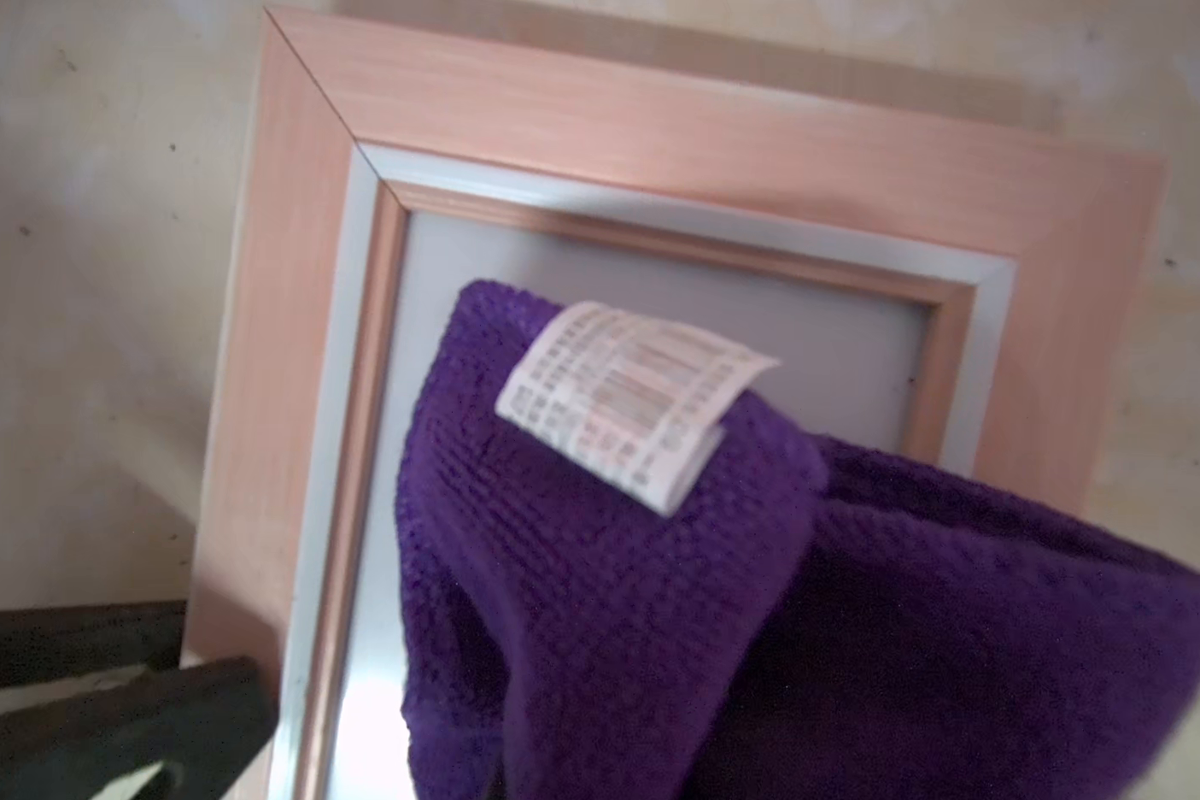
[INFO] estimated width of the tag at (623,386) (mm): 27
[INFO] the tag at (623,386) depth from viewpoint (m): 0.069
